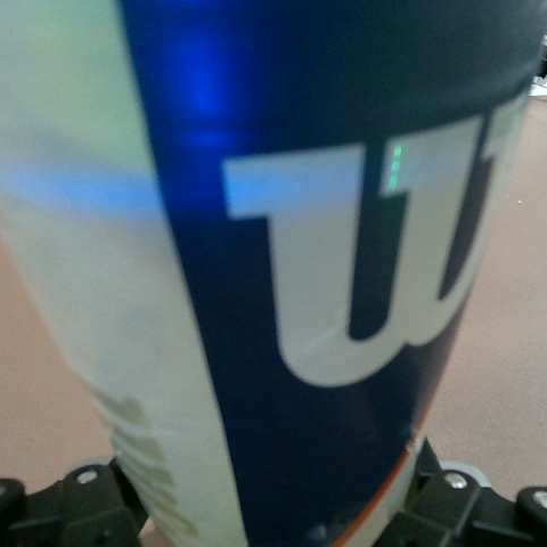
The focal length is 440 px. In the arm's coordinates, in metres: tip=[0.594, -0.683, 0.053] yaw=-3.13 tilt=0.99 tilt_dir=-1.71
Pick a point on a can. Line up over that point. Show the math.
Can: pixel (320, 228)
Where the gripper would land: (264, 505)
Offset right in the picture: about -0.013 m (measured in the arm's xy plane; from this camera angle, the point appears right of the landing spot)
Offset up in the picture: about -0.034 m (measured in the arm's xy plane; from this camera angle, the point appears above the landing spot)
Picture right, in the arm's axes = (cos(yaw), sin(yaw)) = (cos(-3.13), sin(-3.13)) = (-1.000, -0.012)
Picture up, in the arm's axes = (-sin(yaw), cos(yaw)) = (0.012, -1.000)
Move = offset right * picture right + offset up * picture up = -0.013 * (-1.000, -0.012) + (-0.034) * (0.012, -1.000) = (0.013, 0.034) m
Target = tip + move = (0.594, -0.683) + (0.013, 0.034) = (0.607, -0.649) m
Distance to move = sqrt(0.013^2 + 0.034^2) = 0.036 m
Lined up to begin with (within 0.02 m)? 0.036 >= 0.02, so no
